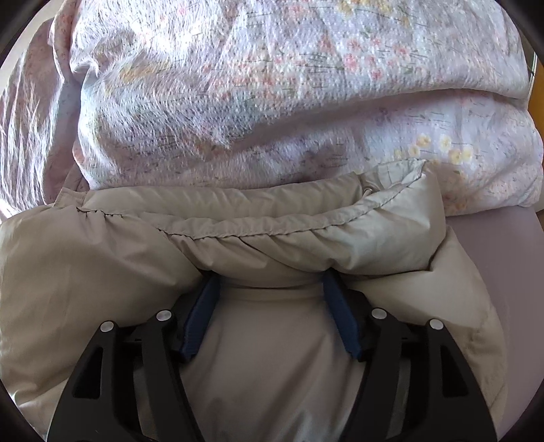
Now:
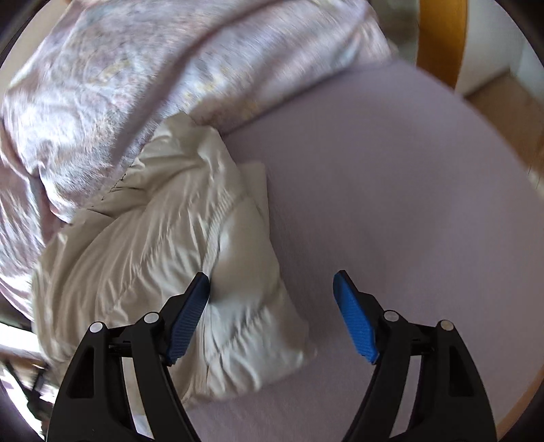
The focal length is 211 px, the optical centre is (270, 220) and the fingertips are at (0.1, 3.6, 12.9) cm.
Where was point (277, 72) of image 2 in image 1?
[494, 182]
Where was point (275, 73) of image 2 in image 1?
[494, 182]
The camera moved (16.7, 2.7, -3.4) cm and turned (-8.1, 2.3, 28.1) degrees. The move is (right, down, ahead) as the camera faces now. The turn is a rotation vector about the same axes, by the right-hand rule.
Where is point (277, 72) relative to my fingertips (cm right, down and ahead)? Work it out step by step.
Match in image 1: (494, 182)
Lens distortion: too large to triangulate
Depth ≈ 18.5 cm
Right of the camera ≈ 0.8 cm
Down from the camera ≈ -15.8 cm
Offset = (right, down, depth) - fingertips = (0.8, -15.8, 18.5) - (0.1, 3.6, 12.9) = (0.7, -19.4, 5.6) cm
Would the fingertips close on that exact spot? no
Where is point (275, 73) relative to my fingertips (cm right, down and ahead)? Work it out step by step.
Match in image 1: (494, 182)
Lens distortion: too large to triangulate
Depth ≈ 18.5 cm
Right of the camera ≈ 0.6 cm
Down from the camera ≈ -15.7 cm
Offset = (right, down, depth) - fingertips = (0.6, -15.7, 18.5) - (0.1, 3.6, 12.9) = (0.5, -19.3, 5.6) cm
Would the fingertips close on that exact spot? no
